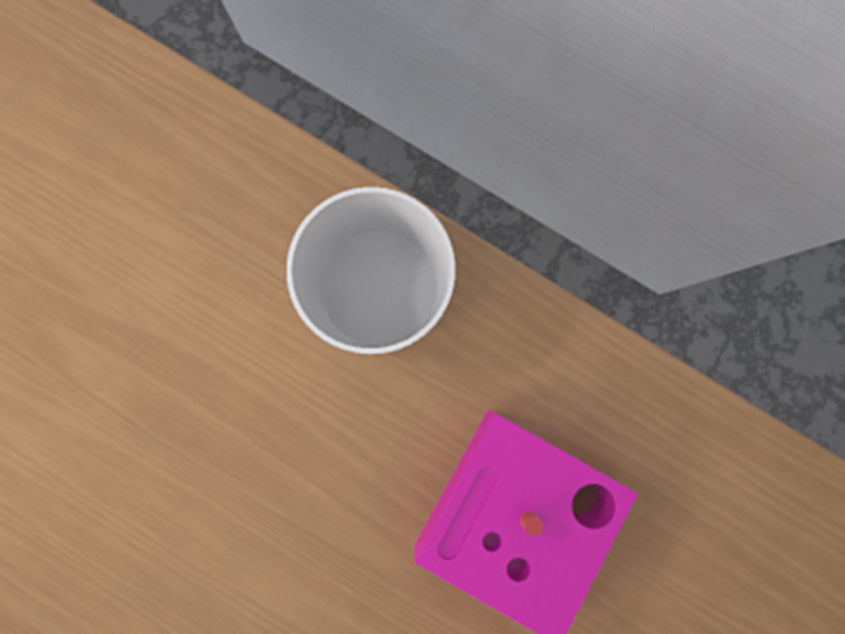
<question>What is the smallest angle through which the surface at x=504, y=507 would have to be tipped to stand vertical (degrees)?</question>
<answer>~90 degrees</answer>
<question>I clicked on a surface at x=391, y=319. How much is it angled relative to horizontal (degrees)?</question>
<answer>~0 degrees</answer>
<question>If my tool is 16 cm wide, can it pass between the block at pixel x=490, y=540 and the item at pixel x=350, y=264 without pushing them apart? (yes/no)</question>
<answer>No</answer>
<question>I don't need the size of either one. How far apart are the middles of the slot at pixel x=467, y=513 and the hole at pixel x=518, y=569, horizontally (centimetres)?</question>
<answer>~5 cm</answer>
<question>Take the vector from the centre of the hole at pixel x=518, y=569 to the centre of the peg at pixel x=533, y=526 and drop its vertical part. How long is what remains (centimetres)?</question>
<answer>~3 cm</answer>
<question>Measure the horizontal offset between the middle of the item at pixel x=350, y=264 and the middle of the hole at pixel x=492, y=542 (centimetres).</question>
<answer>~20 cm</answer>
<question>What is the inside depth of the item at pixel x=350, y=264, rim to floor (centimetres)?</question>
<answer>~8 cm</answer>
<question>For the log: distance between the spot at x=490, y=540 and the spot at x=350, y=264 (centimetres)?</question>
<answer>~22 cm</answer>
